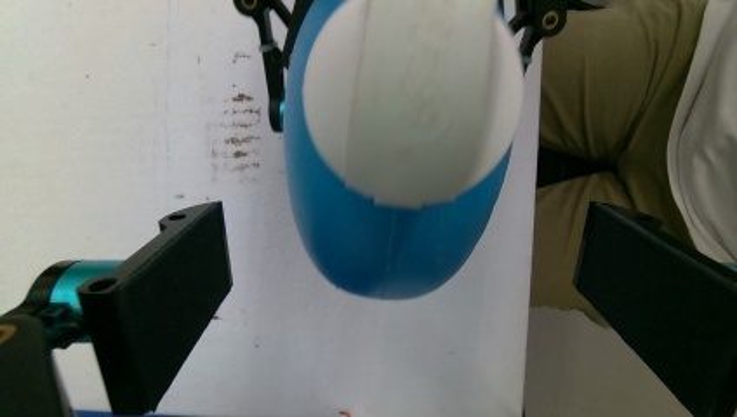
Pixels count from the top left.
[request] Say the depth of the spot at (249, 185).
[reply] 30.6 centimeters
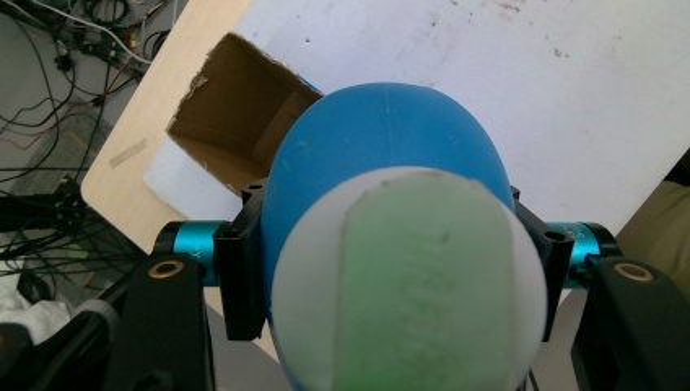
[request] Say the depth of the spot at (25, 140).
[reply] 128.0 centimeters
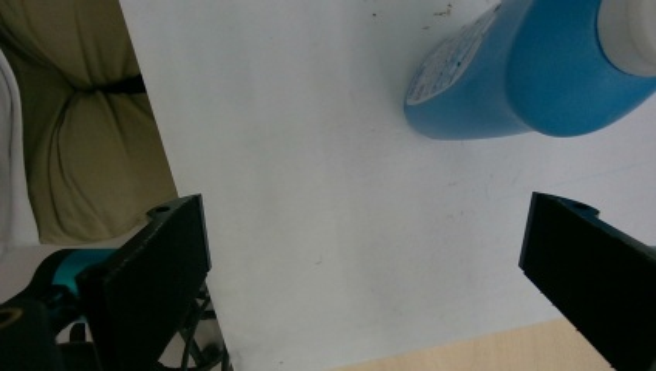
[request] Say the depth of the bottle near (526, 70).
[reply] 11.1 centimeters
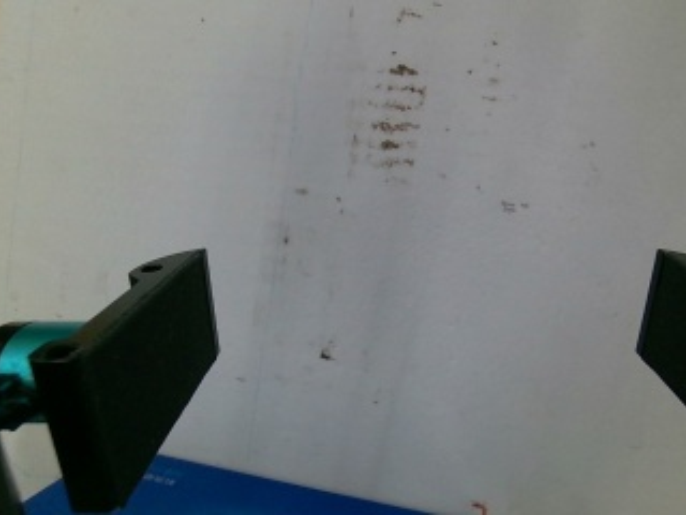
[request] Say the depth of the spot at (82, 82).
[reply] 31.3 centimeters
